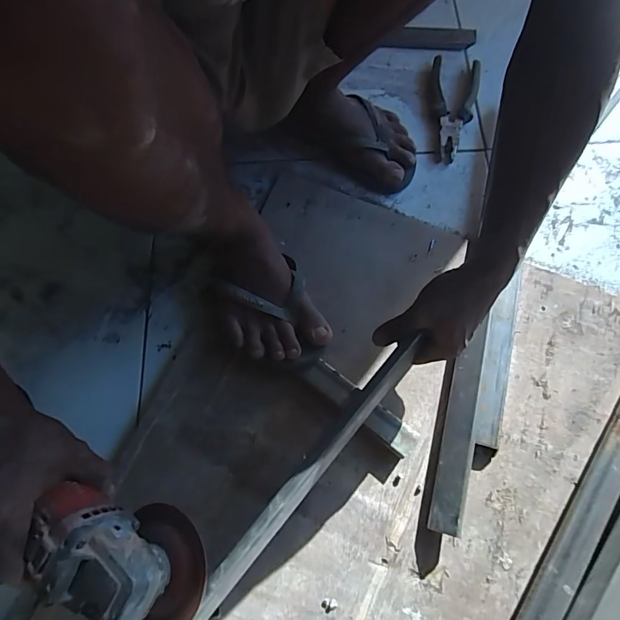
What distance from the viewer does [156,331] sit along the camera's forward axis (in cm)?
56.7

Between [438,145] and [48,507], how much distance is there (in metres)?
0.656

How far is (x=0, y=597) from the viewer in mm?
461

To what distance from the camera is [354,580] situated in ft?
1.507

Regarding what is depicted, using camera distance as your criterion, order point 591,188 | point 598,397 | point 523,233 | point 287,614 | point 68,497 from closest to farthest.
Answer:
point 68,497 → point 523,233 → point 287,614 → point 598,397 → point 591,188

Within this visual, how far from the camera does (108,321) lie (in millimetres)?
573

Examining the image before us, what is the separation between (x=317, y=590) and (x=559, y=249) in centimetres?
53.5

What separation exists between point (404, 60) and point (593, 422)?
612mm

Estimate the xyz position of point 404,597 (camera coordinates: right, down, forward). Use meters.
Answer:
(0.101, 0.309, 0.456)

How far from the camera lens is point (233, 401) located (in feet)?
1.710

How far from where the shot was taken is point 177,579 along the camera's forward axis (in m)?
0.343

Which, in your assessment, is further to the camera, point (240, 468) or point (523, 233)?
point (240, 468)

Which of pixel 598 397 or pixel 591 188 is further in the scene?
pixel 591 188

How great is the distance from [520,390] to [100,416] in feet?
1.717

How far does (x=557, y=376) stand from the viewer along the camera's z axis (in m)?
0.531

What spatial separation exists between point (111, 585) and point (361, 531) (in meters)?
0.267

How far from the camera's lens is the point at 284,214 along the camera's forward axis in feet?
2.017

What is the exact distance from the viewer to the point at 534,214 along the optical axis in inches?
15.09

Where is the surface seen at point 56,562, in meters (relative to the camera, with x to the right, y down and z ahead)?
(-0.182, 0.182, 0.305)

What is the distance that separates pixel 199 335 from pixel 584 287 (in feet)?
1.700

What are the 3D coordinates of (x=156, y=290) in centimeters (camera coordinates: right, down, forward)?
(-21.2, -2.7, 58.6)

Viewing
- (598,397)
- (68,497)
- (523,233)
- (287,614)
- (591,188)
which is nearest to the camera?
(68,497)

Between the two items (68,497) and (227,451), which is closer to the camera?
(68,497)
